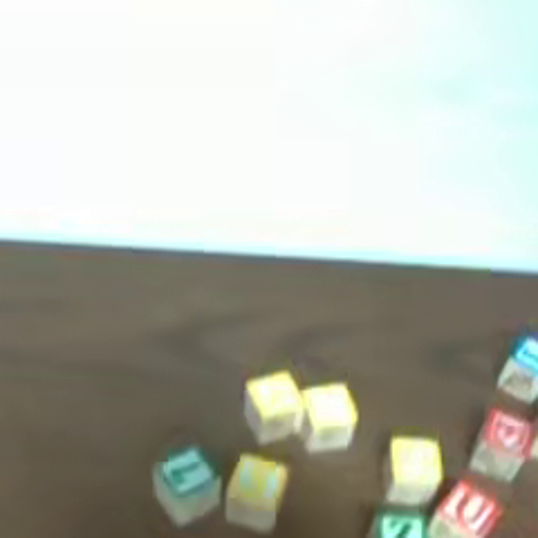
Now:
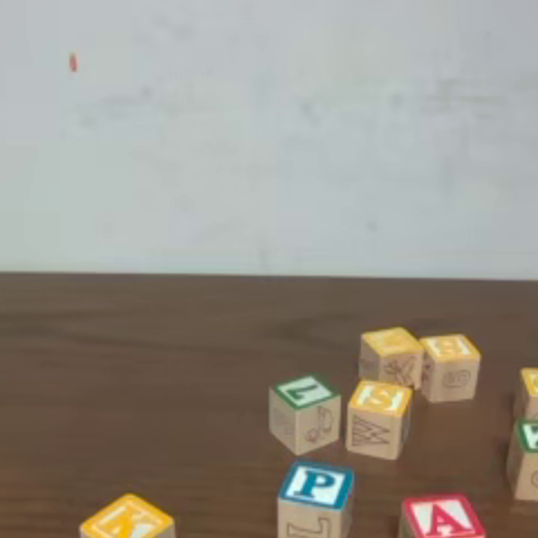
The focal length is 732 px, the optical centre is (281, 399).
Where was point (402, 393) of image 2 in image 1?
[279, 470]
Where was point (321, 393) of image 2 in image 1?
[202, 474]
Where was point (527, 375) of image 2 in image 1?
[397, 444]
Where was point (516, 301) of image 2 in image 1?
[406, 300]
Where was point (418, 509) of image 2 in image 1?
out of view
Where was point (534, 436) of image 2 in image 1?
[390, 533]
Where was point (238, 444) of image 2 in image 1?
[124, 511]
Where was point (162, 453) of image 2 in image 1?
[51, 523]
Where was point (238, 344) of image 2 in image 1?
[126, 360]
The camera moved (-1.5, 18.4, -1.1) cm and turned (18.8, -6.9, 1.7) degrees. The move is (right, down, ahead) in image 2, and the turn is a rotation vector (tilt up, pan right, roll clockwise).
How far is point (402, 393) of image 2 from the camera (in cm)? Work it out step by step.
In image 1: (279, 470)
Lens distortion: small
Corrected for the turn = (279, 470) rotated by (-18.8, 6.9, -1.7) degrees = (378, 731)
Disparity in y = 731 - 393 = 338 px
Pixels from centre = 731 - 399 = 332 px
Depth = (focal length * move down - pixels from centre * move ahead) / disparity = (732 * 18.4 - 332 * (-1.1)) / 338 = (13468.8 - (-365.2)) / 338 = 13834 / 338 = 40.9 cm
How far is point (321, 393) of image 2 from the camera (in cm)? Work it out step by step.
In image 1: (202, 474)
Lens distortion: small
Corrected for the turn = (202, 474) rotated by (-18.8, 6.9, -1.7) degrees = (294, 735)
Disparity in y = 735 - 393 = 342 px
Pixels from centre = 735 - 399 = 336 px
Depth = (focal length * move down - pixels from centre * move ahead) / disparity = (732 * 18.4 - 336 * (-1.1)) / 342 = (13468.8 - (-369.6)) / 342 = 13838.4 / 342 = 40.5 cm
